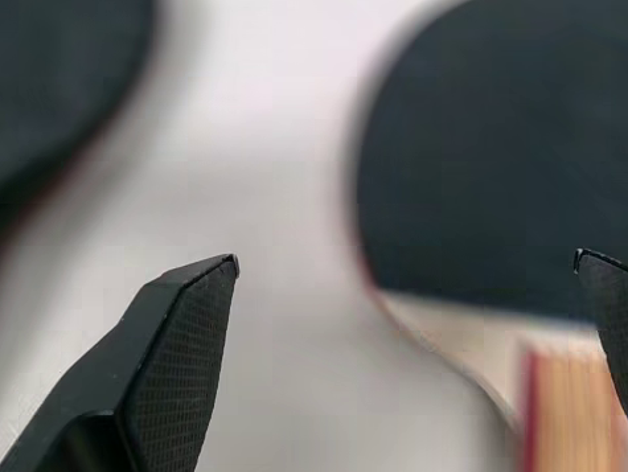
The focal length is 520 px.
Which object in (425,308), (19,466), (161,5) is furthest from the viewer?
(161,5)

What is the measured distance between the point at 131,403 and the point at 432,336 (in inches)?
4.47

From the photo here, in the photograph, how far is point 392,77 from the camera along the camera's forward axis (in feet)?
0.692

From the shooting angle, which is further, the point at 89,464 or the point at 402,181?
the point at 402,181

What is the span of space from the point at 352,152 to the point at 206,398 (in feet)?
0.453

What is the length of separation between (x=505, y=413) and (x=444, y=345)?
3.2 centimetres

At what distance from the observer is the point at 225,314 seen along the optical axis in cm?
10.2

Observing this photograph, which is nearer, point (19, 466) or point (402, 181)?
point (19, 466)

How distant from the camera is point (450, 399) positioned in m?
0.166

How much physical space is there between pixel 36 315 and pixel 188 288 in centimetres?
13.5

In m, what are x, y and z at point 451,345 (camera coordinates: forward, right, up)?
(0.158, 0.042, -0.034)

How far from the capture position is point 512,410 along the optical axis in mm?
148

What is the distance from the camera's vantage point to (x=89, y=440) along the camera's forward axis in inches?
2.42

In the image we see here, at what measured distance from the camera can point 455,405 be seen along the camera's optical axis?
16.6 centimetres

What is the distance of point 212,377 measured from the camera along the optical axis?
9.2cm

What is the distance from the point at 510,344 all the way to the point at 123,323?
121mm

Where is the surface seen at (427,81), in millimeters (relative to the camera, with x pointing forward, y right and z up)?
(207, 46, 63)

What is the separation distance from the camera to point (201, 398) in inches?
3.35

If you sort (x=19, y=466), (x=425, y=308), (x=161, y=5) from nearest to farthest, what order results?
(x=19, y=466) < (x=425, y=308) < (x=161, y=5)

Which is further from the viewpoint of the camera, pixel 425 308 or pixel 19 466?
pixel 425 308

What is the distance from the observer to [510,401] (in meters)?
0.149

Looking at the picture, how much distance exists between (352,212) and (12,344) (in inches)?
5.02

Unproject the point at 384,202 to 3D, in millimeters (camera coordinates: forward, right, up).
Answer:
(184, 25, 12)
